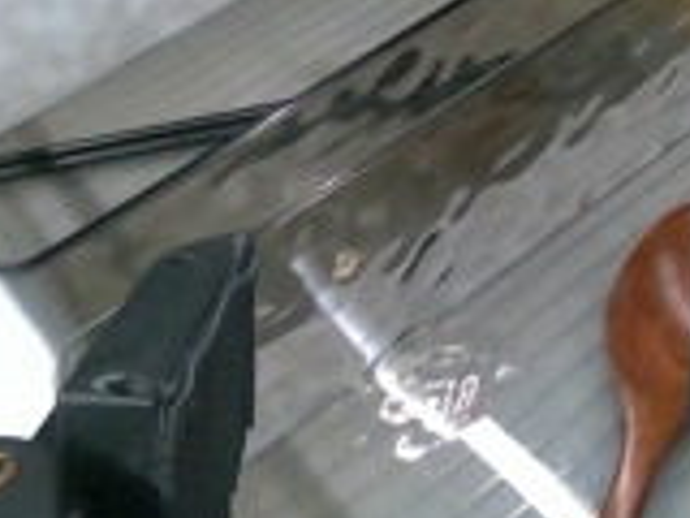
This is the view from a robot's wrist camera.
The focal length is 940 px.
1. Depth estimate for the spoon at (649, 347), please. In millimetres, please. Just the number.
238
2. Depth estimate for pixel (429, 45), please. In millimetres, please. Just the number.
246
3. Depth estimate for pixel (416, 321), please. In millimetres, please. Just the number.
276
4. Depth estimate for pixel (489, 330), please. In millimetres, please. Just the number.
271
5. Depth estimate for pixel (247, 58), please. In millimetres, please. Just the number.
365
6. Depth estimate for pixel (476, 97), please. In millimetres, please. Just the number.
233
